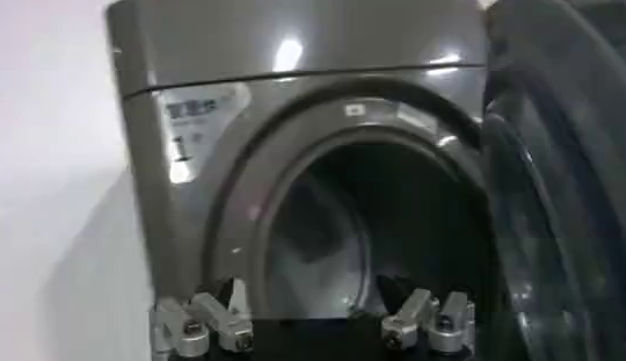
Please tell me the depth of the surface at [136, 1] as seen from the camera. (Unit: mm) Roughly 504 mm.
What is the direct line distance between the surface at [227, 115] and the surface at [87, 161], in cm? Roughly 79.7 cm in a straight line.
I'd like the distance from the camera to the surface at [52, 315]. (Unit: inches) Close to 38.2 in.
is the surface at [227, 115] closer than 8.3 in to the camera No
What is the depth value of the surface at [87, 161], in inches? Its depth is about 43.2 in.
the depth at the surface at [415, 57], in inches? It's roughly 26.9 in from the lens.
